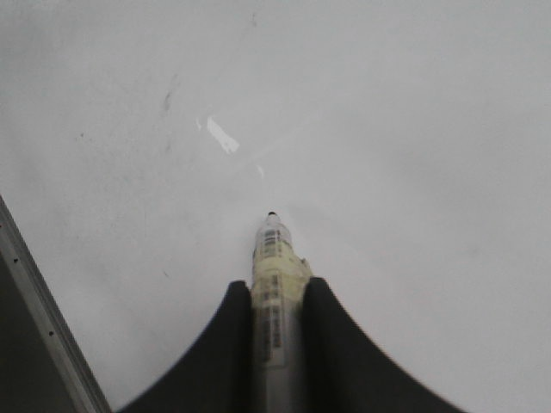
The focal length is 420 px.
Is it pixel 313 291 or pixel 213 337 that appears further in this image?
pixel 313 291

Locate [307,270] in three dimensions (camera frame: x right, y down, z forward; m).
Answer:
(0.015, 0.039, 0.226)

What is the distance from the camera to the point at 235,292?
106 millimetres

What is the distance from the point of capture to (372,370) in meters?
0.07

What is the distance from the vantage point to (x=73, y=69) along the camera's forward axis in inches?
13.89

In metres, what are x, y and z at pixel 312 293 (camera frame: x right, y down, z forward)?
(0.008, 0.024, 0.104)

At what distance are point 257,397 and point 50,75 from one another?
36.5 centimetres

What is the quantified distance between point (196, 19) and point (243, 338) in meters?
0.27

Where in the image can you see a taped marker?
(273, 257)

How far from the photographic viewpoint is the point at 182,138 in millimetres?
280

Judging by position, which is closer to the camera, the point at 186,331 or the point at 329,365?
the point at 329,365

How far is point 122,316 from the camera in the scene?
26.6 cm

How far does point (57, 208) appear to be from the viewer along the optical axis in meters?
0.31

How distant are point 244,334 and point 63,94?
0.33 m

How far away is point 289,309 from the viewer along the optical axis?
108mm

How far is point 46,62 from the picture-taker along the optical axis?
1.212 feet

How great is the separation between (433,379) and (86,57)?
1.115ft
